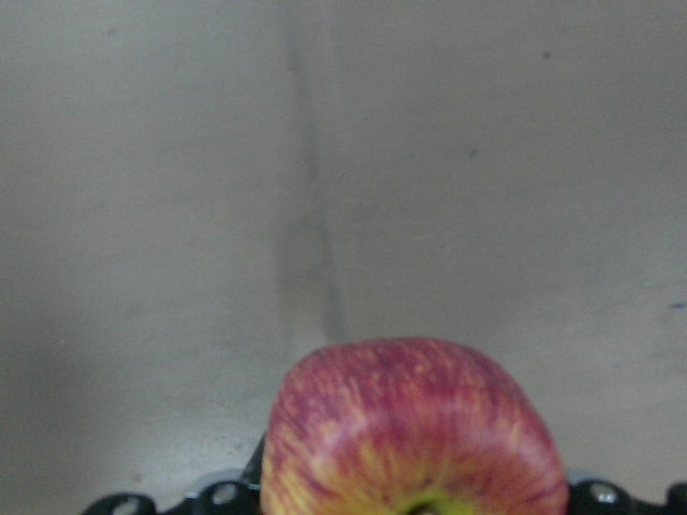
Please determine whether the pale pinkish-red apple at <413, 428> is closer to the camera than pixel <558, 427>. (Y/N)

Y

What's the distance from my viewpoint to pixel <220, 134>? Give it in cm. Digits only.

23.0

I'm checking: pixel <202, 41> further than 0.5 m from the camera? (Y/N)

N

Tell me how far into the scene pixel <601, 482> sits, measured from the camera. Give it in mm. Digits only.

110

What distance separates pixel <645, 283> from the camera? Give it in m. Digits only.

0.240

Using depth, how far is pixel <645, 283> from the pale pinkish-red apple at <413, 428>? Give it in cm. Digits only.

19.2

